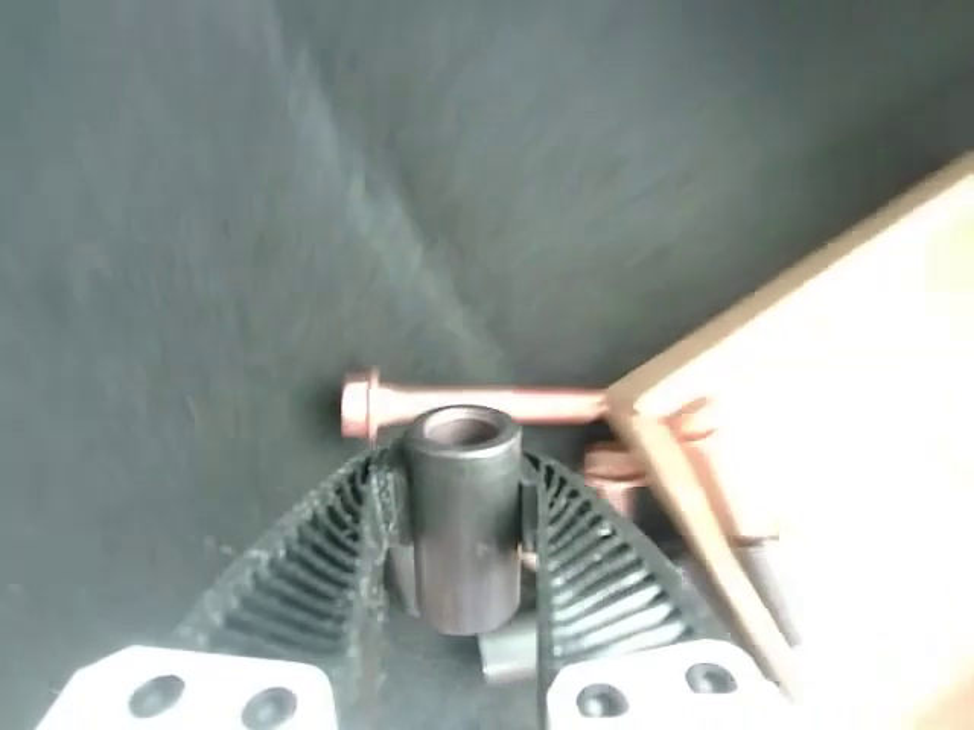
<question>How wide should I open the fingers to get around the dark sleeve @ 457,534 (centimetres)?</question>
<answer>It's about 1.9 cm across.</answer>
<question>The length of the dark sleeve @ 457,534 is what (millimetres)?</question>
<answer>It's about 43 mm long.</answer>
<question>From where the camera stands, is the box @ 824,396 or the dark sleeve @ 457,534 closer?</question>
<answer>The nearer one is the dark sleeve.</answer>
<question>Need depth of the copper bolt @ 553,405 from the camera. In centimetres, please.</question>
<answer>Roughly 21.5 cm from the viewpoint.</answer>
